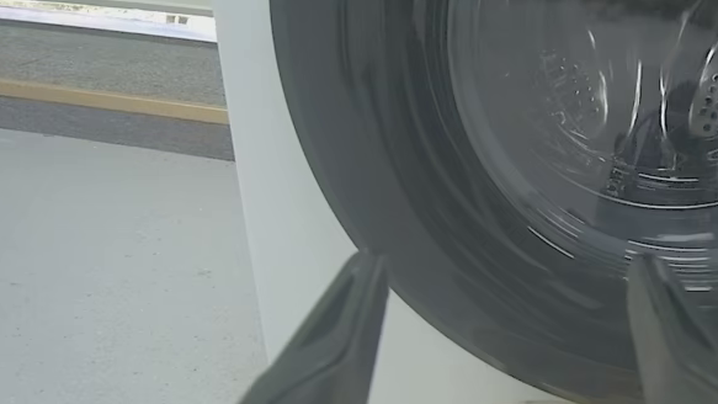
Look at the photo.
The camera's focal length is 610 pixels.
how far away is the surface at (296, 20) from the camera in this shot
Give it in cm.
Measured from the camera, the surface at (296, 20) is 36.7 centimetres away.
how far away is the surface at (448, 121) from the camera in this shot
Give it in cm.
Measured from the camera, the surface at (448, 121) is 39.5 centimetres away.
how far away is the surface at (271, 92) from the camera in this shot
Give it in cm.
Measured from the camera, the surface at (271, 92) is 43.2 centimetres away.
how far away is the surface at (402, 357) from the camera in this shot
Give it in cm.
Measured from the camera, the surface at (402, 357) is 51.2 centimetres away.
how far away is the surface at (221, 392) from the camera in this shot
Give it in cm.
Measured from the camera, the surface at (221, 392) is 79.1 centimetres away.
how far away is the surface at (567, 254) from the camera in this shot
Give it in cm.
Measured from the camera, the surface at (567, 254) is 39.9 centimetres away.
